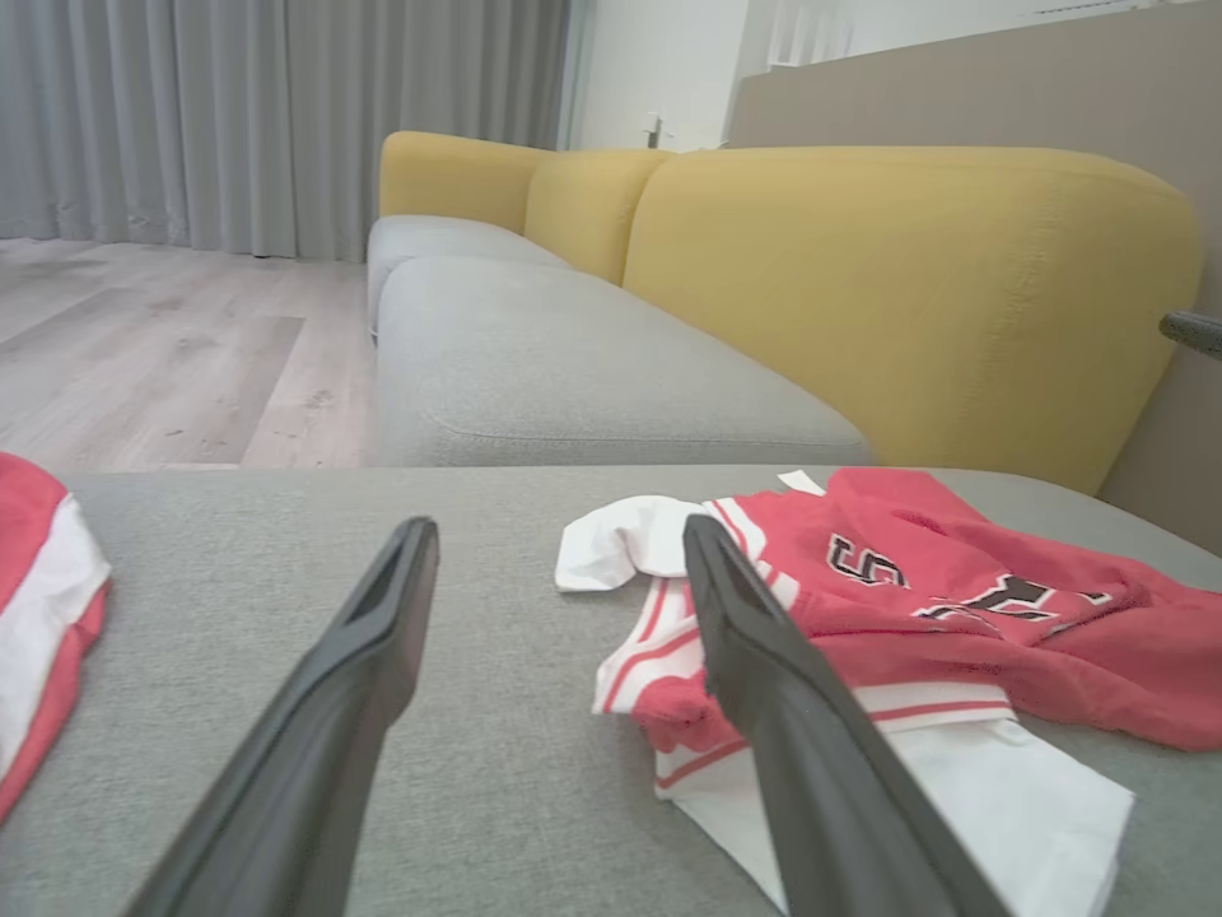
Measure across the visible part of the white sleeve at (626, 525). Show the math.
Real size ≈ 3.5 cm
Endpoints: (622, 500), (635, 571)
Size in the image = sqrt((635 - 622)^2 + (571 - 500)^2) = 72 px
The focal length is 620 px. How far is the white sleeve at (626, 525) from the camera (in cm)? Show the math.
Distance from the camera = focal length * real size / size in the image = 620 * 3.5 / 72 = 30.1 cm
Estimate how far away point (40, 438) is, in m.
1.14
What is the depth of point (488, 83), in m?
3.15
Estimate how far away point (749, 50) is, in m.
1.63
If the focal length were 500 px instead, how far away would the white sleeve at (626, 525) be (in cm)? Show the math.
Distance from the camera = focal length * real size / size in the image = 500 * 3.5 / 72 = 24.3 cm
